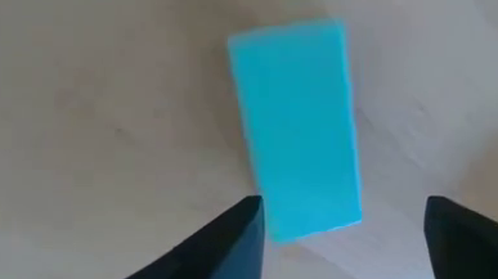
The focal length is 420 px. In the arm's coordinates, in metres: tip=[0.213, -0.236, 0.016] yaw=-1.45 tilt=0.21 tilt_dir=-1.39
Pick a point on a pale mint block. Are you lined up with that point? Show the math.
Pale mint block: pixel (294, 127)
Spot straight below the gripper: (315, 189)
Gap right in the image ≈ -0.008 m
Gap up in the image ≈ 0.020 m
Image right, in the arm's axes = (cos(yaw), sin(yaw)) = (cos(-1.45), sin(-1.45)) = (0.121, -0.993)
Image up, in the arm's axes = (-sin(yaw), cos(yaw)) = (0.993, 0.121)
Move = gap right × image right + gap up × image up = -0.008 × (0.121, -0.993) + 0.020 × (0.993, 0.121) = (0.019, 0.010) m
Goal = tip + move = (0.213, -0.236) + (0.019, 0.010) = (0.232, -0.226) m
Distance to move = √(0.019² + 0.010²) = 0.021 m
Lined up (within 0.02 m)? 0.021 ≥ 0.02, so no
